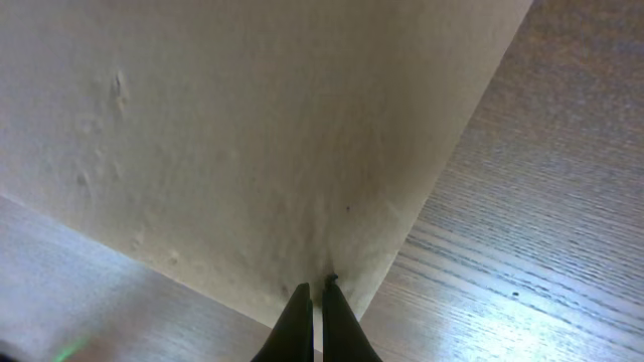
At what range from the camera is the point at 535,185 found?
177mm

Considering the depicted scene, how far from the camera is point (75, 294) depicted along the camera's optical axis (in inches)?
12.51

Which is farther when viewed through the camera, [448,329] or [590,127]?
[448,329]

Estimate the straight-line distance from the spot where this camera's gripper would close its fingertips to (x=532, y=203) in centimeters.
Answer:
14.8

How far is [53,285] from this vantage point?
323 mm

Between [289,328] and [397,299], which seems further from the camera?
[397,299]

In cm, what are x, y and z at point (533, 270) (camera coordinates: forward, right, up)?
(19.0, 12.6, -5.3)

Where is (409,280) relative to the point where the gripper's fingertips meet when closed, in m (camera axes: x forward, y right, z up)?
(0.119, 0.059, -0.031)

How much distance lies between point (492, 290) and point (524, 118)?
0.10 metres

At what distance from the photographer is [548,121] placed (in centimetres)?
16.7

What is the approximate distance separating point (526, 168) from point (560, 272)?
0.07 meters

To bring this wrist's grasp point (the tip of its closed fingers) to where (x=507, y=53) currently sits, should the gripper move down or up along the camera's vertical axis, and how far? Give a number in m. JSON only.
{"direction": "up", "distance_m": 0.098}

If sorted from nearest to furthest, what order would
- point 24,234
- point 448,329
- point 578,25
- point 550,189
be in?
point 578,25
point 550,189
point 448,329
point 24,234

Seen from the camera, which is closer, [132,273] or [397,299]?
[397,299]

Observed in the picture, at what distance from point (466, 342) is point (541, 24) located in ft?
0.63

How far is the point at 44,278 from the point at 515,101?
432mm

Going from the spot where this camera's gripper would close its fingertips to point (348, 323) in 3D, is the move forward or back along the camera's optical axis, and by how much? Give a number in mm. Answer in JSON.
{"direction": "back", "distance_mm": 25}

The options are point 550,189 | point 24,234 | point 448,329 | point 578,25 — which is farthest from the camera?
point 24,234

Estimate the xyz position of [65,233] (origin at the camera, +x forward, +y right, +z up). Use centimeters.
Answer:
(29.6, -23.2, -5.0)

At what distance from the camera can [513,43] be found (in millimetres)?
161

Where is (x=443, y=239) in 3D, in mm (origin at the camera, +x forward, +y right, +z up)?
(200, 76, -37)

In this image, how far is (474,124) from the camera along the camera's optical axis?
177 mm

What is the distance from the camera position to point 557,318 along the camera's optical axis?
0.19 m

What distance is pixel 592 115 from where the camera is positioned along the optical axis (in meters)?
0.16

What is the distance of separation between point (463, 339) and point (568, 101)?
0.517ft

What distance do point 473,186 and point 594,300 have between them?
0.10 meters

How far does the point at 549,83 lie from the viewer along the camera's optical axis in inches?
6.38
